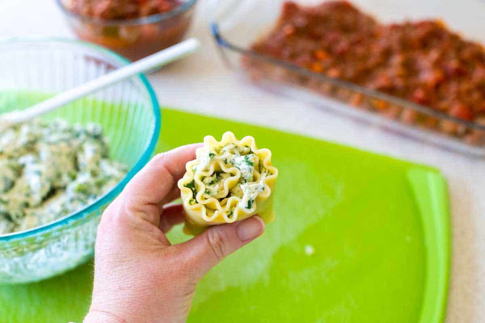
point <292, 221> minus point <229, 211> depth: 15.0 centimeters
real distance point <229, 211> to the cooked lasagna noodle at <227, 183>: 1.7 centimeters
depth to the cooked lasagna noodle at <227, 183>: 42.5 centimeters
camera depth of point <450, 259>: 56.5 centimeters
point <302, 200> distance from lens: 59.1 centimeters
